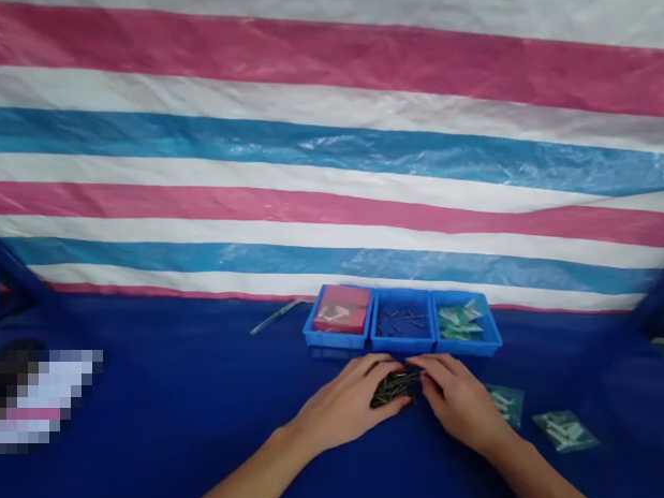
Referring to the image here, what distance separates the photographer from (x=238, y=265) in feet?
2.094

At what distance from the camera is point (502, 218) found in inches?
20.21

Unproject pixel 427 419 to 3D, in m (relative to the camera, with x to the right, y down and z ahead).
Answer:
(0.121, 0.283, 0.397)

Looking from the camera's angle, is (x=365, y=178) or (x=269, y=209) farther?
(x=269, y=209)

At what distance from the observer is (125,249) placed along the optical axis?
2.082 feet

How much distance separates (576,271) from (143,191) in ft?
2.380

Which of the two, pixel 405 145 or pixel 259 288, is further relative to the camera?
pixel 259 288

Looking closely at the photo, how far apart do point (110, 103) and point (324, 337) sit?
0.508 m

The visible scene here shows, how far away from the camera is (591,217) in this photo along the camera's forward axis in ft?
1.538

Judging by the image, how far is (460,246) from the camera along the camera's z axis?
1.817 feet

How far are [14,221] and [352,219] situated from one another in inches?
21.65

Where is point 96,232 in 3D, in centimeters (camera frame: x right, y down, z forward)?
(-38.8, -3.6, 62.2)

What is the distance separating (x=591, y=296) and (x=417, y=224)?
1.175ft

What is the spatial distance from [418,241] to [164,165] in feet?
1.386

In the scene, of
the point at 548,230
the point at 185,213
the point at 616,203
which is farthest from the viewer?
the point at 185,213

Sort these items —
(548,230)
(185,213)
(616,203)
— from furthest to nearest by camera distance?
(185,213)
(548,230)
(616,203)

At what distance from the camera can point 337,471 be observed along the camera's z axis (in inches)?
13.59

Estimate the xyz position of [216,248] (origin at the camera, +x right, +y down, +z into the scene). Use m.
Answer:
(-0.197, 0.001, 0.620)

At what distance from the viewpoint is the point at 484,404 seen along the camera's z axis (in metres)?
0.367

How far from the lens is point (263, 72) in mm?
413

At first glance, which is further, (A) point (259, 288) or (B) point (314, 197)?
(A) point (259, 288)

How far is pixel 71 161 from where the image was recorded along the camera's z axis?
0.548m

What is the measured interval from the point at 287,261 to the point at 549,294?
48.2cm
